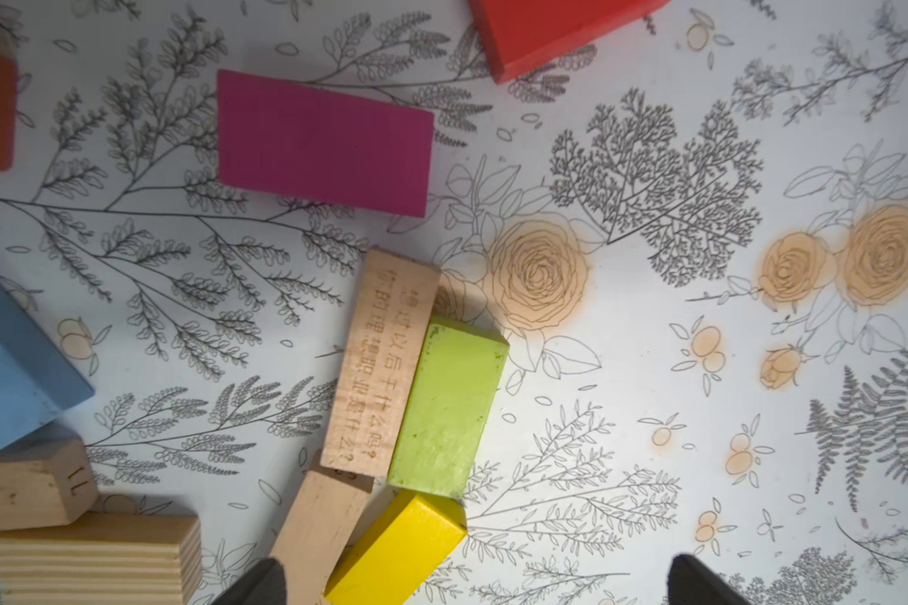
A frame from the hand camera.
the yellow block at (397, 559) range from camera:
6.2 inches
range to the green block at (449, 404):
5.6 inches
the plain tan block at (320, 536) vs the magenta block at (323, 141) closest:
the magenta block
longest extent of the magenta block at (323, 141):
2.4 inches
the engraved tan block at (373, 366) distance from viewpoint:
5.3 inches
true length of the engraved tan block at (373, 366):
3.0 inches
